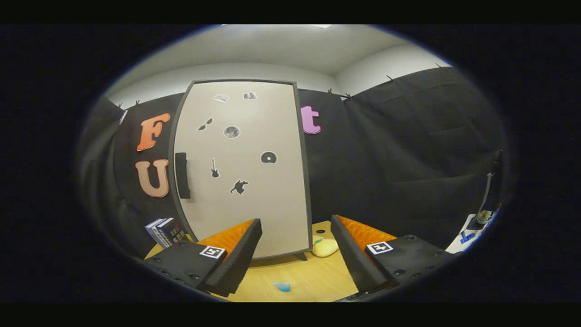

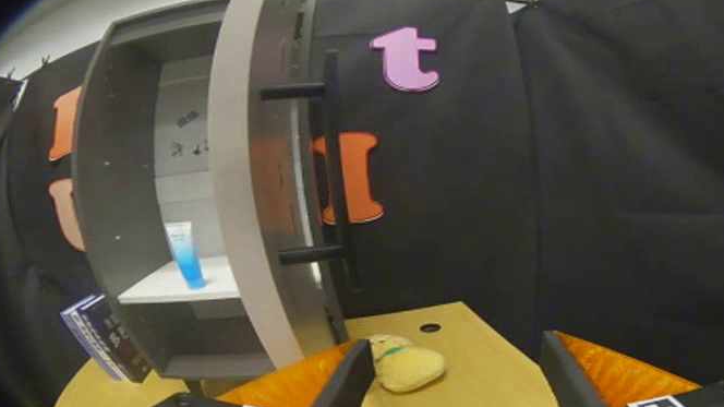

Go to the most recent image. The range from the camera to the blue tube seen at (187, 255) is 553 millimeters.
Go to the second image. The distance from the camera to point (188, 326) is 810 millimeters.
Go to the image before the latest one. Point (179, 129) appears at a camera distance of 298 millimeters.
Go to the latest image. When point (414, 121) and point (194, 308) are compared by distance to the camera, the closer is point (194, 308).
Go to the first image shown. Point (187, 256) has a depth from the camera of 54 millimeters.
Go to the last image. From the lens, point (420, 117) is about 1168 millimeters away.
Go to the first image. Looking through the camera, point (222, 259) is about 66 millimeters away.
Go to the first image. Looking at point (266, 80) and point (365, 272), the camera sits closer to point (365, 272).
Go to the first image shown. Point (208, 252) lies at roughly 65 millimeters from the camera.
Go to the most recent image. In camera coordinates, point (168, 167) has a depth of 789 millimeters.
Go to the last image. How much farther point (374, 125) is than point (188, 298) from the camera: 620 millimeters.
